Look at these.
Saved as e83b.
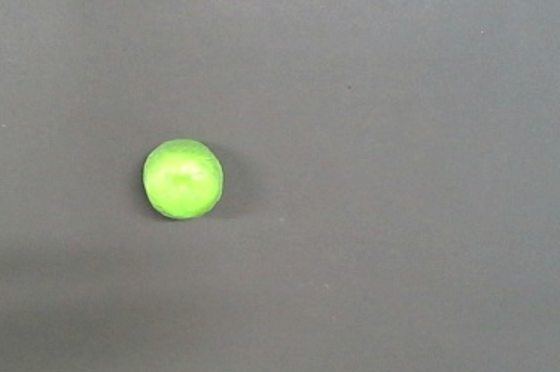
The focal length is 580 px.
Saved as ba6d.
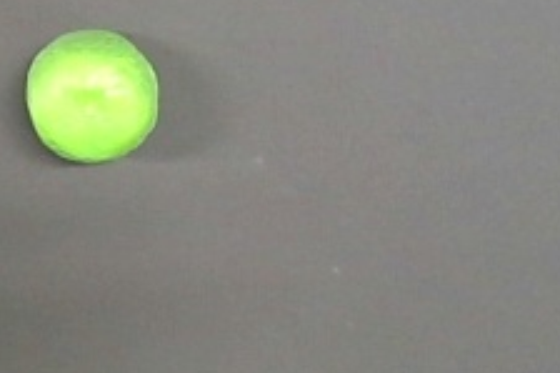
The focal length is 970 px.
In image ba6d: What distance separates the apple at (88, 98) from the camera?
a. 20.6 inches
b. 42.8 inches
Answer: a
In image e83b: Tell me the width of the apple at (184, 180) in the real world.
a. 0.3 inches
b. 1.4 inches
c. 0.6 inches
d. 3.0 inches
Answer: d
